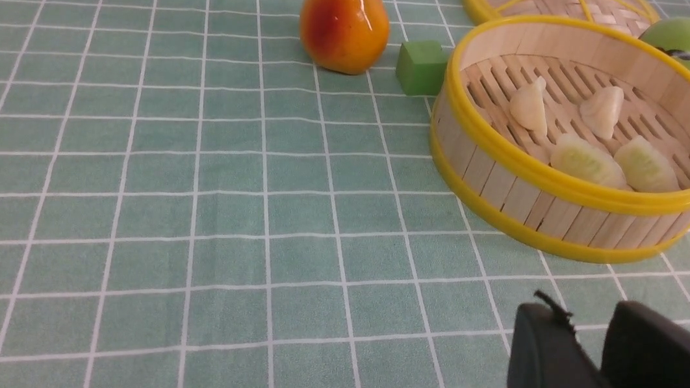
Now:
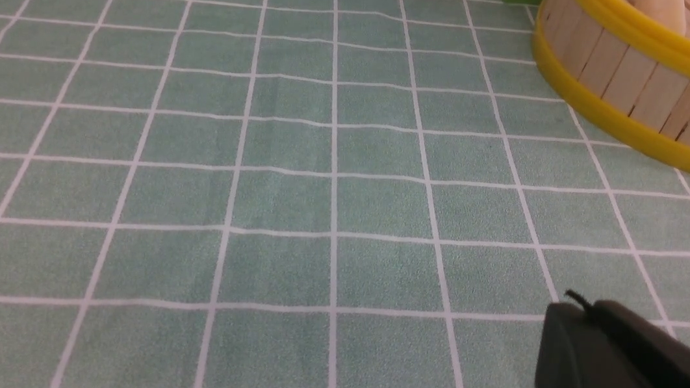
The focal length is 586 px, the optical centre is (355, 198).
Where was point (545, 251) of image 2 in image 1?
[434, 339]
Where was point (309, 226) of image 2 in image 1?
[250, 337]
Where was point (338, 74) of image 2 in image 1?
[268, 184]
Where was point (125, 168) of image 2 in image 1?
[95, 299]
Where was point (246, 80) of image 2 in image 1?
[190, 199]
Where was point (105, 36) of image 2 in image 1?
[63, 165]
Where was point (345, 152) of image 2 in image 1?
[277, 262]
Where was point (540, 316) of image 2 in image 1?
out of view
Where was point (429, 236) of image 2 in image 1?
[346, 335]
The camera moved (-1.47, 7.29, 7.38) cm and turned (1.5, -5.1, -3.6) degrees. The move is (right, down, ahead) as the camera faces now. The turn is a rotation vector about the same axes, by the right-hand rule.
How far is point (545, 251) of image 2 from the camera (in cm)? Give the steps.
Match in image 1: (434, 339)
Lens distortion: small
Corrected for the turn = (434, 339) rotated by (-1.5, 5.1, 3.6) degrees = (479, 364)
Parallax in y = 364 - 251 = 113 px
Pixels from centre = 364 - 198 = 166 px
Depth = (focal length * move down - pixels from centre * move ahead) / parallax = (586 * 7.29 - 166 * 7.38) / 113 = (4271.94 - 1225.08) / 113 = 3046.86 / 113 = 27.0 cm
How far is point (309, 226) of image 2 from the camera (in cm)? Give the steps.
Match in image 1: (250, 337)
Lens distortion: small
Corrected for the turn = (250, 337) rotated by (-1.5, 5.1, 3.6) degrees = (294, 346)
Parallax in y = 346 - 226 = 120 px
Pixels from centre = 346 - 198 = 148 px
Depth = (focal length * move down - pixels from centre * move ahead) / parallax = (586 * 7.29 - 148 * 7.38) / 120 = (4271.94 - 1092.24) / 120 = 3179.7 / 120 = 26.5 cm
